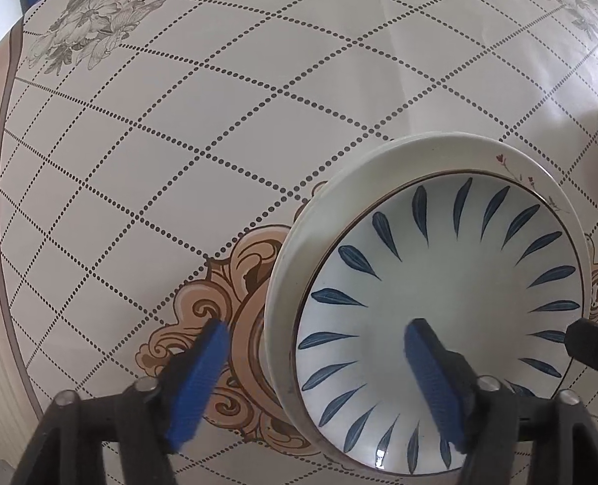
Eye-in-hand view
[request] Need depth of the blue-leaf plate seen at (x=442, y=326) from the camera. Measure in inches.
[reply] 6.2 in
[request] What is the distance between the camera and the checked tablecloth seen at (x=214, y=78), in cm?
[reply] 17.9 cm
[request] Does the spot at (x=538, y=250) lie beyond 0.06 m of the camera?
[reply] yes
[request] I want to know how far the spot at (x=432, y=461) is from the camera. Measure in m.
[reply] 0.140 m
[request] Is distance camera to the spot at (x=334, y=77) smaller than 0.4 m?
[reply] yes
